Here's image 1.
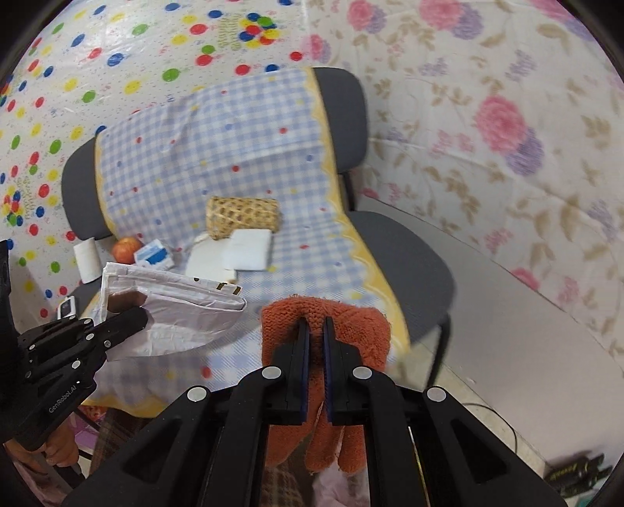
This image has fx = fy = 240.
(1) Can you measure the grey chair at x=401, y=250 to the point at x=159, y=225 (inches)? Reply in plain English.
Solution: The point at x=159, y=225 lies at a distance from the grey chair at x=401, y=250 of about 20.3 in.
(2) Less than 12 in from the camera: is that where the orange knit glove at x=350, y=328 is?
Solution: Yes.
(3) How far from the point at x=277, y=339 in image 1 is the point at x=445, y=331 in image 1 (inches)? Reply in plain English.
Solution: Measured point to point, the point at x=445, y=331 in image 1 and the point at x=277, y=339 in image 1 are 10.5 in apart.
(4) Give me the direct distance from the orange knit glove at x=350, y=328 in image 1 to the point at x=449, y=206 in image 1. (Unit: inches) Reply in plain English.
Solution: Taking depth into account, the orange knit glove at x=350, y=328 in image 1 and the point at x=449, y=206 in image 1 are 18.4 in apart.
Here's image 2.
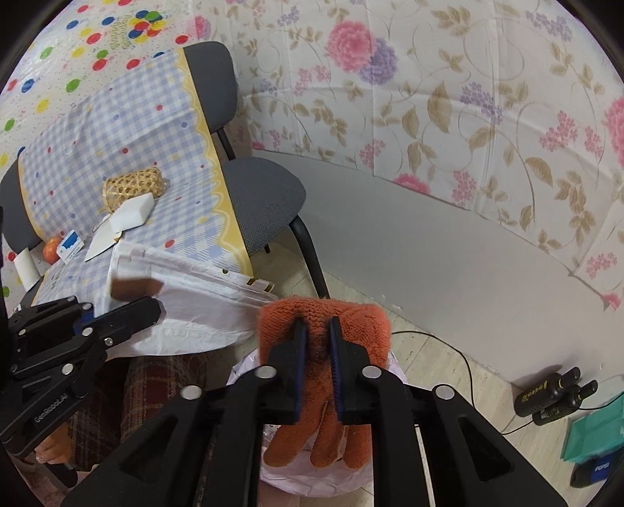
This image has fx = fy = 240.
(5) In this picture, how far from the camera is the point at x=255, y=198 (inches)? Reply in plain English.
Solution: Relative to the camera, the point at x=255, y=198 sits at a depth of 12.7 in.
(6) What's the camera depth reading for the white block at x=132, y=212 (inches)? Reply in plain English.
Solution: The depth at the white block at x=132, y=212 is 12.4 in.
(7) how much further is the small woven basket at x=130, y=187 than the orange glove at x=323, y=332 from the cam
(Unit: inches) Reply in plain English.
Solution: The depth of the small woven basket at x=130, y=187 exceeds that of the orange glove at x=323, y=332 by 9.9 in.
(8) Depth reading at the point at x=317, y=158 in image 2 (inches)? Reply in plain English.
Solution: Measured from the camera, the point at x=317, y=158 in image 2 is 21.5 in away.
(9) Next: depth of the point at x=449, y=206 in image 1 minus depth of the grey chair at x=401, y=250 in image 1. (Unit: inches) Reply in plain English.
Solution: Relative to the camera, the point at x=449, y=206 in image 1 is deeper than the grey chair at x=401, y=250 in image 1 by 4.0 in.
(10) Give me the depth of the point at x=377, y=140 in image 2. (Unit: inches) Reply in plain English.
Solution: The camera is separated from the point at x=377, y=140 in image 2 by 16.0 in.
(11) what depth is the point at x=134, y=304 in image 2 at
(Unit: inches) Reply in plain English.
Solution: The camera is separated from the point at x=134, y=304 in image 2 by 4.4 in.
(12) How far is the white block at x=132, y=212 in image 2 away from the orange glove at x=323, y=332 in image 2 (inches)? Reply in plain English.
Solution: From the white block at x=132, y=212 in image 2 to the orange glove at x=323, y=332 in image 2 it is 15.4 in.
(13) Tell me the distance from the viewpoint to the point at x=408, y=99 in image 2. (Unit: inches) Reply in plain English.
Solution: The camera sees the point at x=408, y=99 in image 2 at a depth of 12.1 in.
